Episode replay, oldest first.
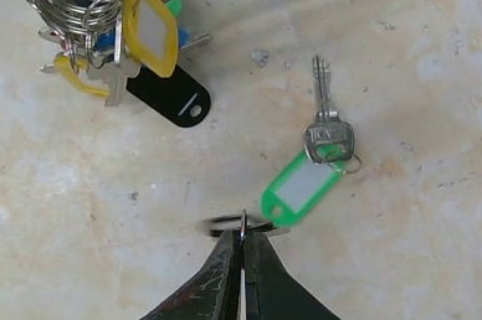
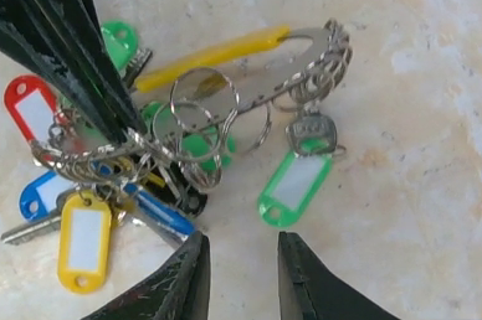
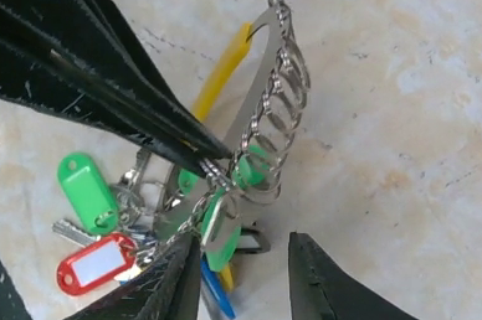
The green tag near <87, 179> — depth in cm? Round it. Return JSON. {"result_cm": 27}
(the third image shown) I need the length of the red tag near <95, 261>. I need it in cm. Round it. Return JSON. {"result_cm": 5}
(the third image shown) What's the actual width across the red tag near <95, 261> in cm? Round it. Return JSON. {"result_cm": 2}
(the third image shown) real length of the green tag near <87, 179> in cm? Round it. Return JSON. {"result_cm": 5}
